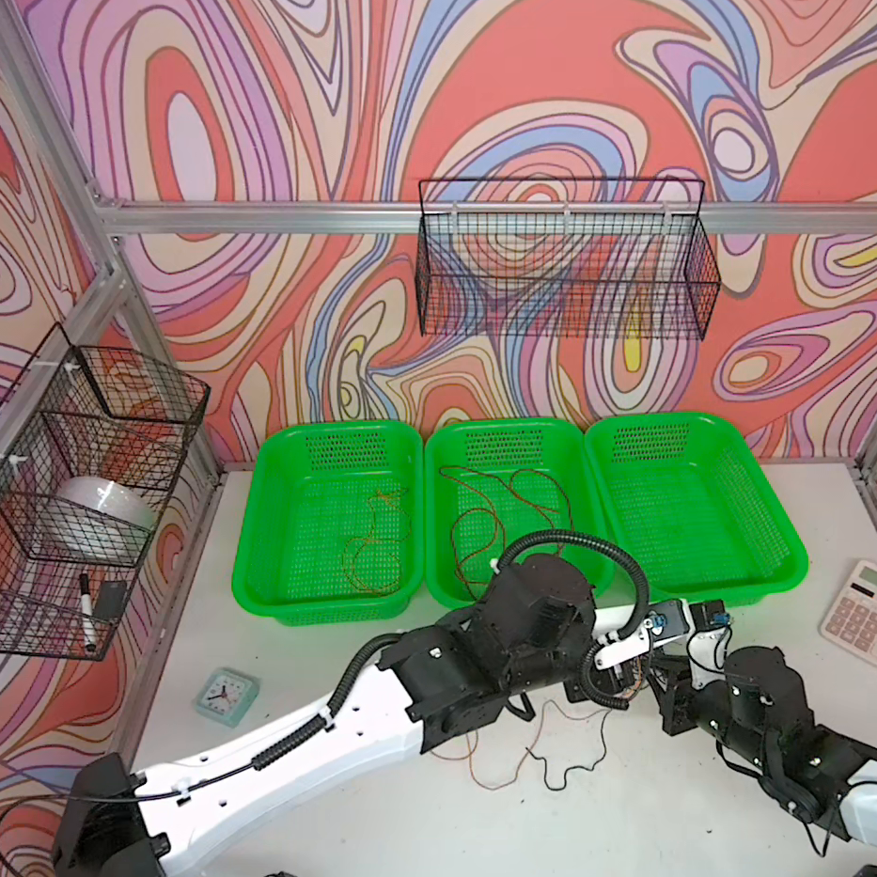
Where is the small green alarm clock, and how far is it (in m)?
(227, 696), 0.919 m
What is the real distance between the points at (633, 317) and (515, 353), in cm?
19.4
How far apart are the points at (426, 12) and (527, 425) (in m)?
0.58
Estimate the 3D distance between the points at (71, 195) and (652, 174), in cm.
74.7
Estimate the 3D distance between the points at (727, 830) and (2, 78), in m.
1.20
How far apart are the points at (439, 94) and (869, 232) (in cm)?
62.2
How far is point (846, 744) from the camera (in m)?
0.64
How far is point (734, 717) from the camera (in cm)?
67.6
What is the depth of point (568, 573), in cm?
54.3
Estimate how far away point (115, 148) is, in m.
0.86
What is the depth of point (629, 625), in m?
0.56
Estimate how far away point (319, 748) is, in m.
0.46
